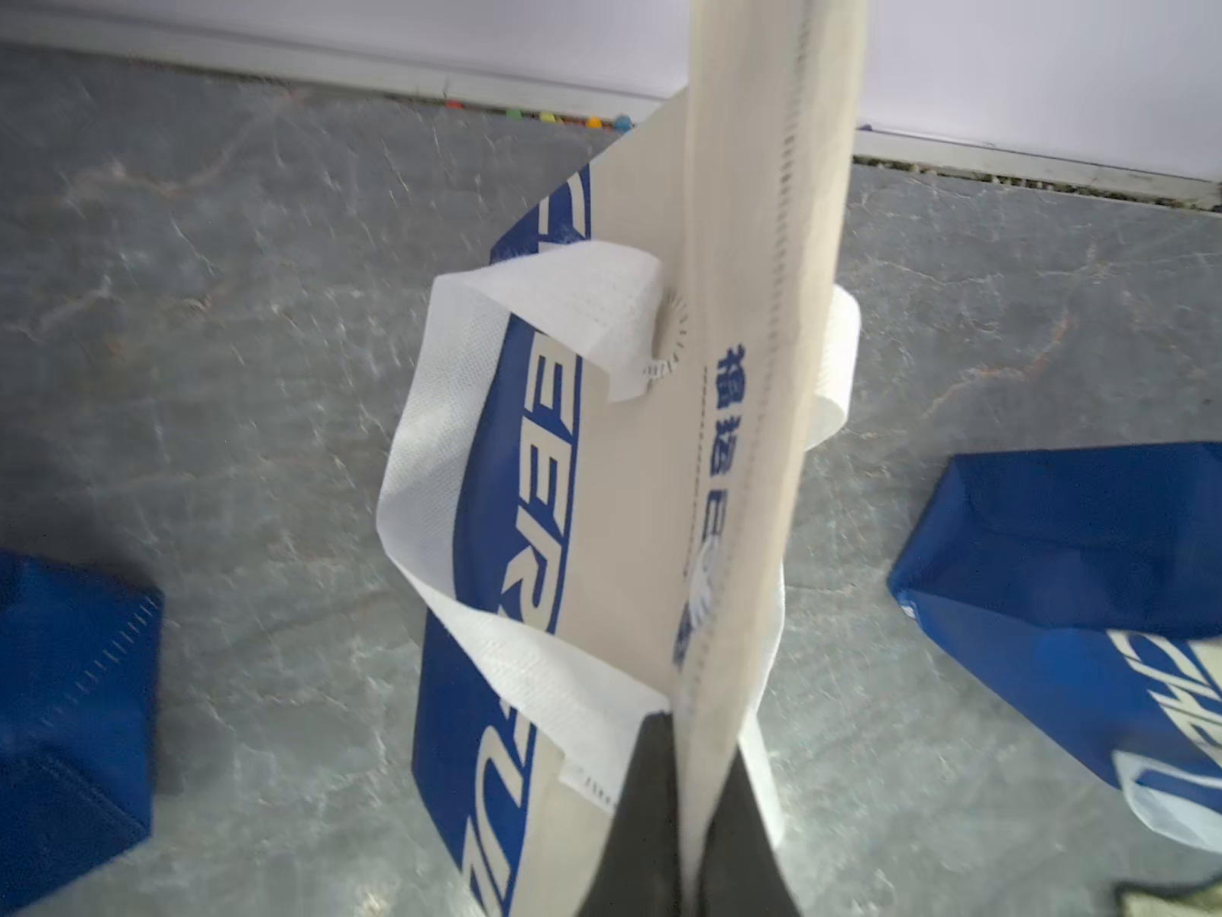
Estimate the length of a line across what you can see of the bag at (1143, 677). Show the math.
Real size ≈ 20.0 cm
Edges: (1143, 445), (1143, 821)
Apparent size = 821 − 445 = 376 px
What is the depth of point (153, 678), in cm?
26.8
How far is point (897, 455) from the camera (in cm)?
39.3
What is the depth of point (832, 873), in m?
0.35
